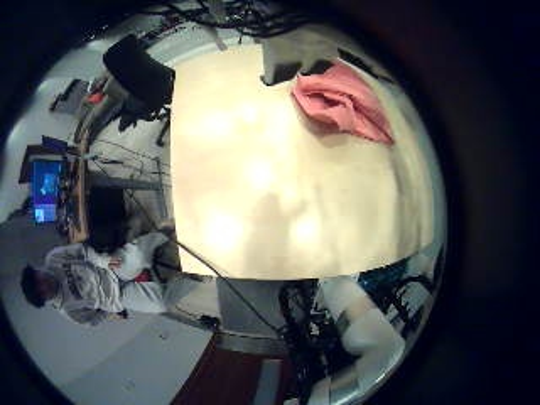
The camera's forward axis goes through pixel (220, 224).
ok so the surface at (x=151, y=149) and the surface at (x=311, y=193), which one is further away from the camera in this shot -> Looks like the surface at (x=151, y=149).
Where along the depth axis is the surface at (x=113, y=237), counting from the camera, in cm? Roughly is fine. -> 130 cm.
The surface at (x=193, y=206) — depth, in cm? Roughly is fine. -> Around 30 cm.
